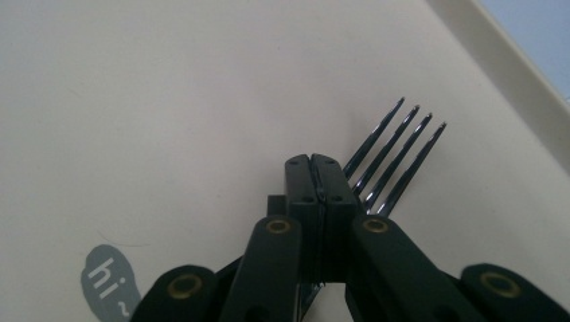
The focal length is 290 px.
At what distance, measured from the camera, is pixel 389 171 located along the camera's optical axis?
4.69 inches

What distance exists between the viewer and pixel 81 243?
0.369 feet

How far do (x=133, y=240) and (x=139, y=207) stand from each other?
0.013 metres

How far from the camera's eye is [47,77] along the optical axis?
5.15 inches

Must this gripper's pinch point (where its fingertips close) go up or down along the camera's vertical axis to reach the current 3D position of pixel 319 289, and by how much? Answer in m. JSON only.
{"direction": "down", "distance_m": 0.034}

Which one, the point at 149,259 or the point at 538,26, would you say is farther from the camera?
the point at 538,26

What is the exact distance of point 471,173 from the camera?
4.70 inches

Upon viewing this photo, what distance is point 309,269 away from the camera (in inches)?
3.01

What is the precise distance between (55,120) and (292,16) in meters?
0.116

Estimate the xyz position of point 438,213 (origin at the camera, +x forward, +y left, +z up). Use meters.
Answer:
(0.115, -0.061, -0.021)

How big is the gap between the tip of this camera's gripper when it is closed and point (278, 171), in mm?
14

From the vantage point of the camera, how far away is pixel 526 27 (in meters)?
0.140

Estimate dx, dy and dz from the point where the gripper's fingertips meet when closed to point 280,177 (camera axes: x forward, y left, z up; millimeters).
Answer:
(7, 11, 0)

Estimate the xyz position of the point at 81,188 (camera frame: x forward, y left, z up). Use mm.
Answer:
(118, 83, -11)

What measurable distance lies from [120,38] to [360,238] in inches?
5.50

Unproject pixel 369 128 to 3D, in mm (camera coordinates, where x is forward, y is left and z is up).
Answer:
(125, -36, 14)

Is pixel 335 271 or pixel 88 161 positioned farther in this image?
pixel 88 161

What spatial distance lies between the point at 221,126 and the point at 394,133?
0.242 feet

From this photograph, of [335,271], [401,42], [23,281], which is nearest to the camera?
[335,271]

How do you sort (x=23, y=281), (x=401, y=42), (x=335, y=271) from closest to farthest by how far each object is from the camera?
(x=335, y=271), (x=23, y=281), (x=401, y=42)

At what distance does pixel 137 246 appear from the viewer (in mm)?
112

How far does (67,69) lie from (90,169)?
5.1 cm

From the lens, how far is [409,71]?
132 mm

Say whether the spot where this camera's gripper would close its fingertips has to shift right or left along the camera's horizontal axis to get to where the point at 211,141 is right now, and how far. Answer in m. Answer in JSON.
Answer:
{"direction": "left", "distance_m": 0.039}

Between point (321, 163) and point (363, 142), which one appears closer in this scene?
point (321, 163)

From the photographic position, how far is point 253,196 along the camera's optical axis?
0.384ft

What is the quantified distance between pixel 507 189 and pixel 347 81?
79 mm
